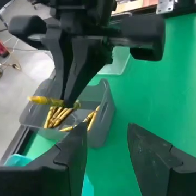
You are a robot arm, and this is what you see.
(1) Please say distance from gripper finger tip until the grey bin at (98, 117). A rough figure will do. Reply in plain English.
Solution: Distance from the fingertips to the grey bin at (98, 117): 226 mm.
